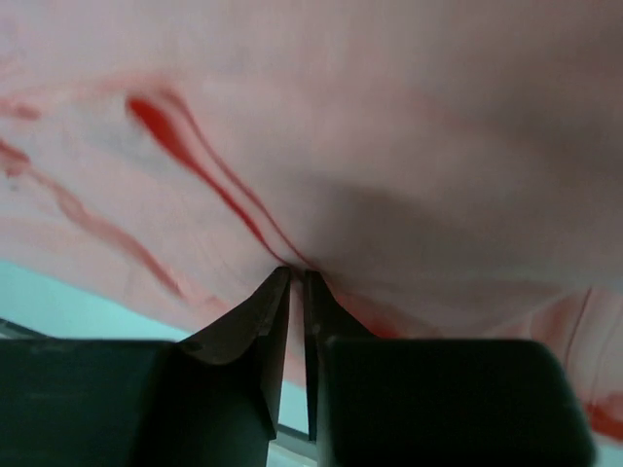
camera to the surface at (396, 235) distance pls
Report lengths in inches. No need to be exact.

Maybe 5 in.

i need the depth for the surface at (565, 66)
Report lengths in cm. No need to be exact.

Depth: 8 cm.

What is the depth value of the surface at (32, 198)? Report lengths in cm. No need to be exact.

Estimated at 18 cm.

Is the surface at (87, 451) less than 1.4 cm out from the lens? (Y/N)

N.

